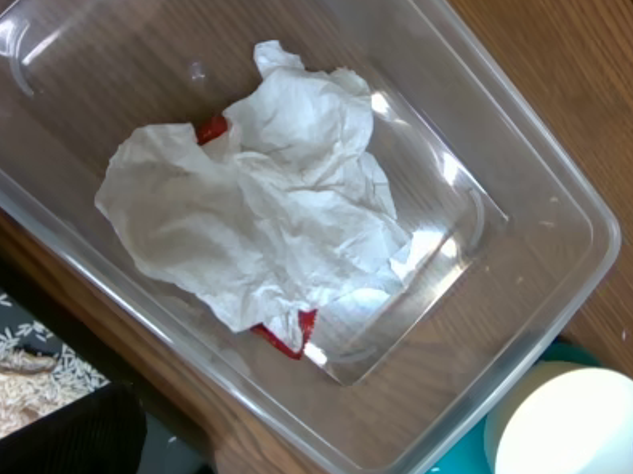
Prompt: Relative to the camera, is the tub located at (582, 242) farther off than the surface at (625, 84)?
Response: no

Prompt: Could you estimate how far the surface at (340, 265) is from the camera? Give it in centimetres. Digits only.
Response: 27.0

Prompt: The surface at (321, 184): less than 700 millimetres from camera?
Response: yes

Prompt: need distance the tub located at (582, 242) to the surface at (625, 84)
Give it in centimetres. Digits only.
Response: 15.8

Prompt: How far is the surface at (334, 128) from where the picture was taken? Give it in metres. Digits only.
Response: 0.279

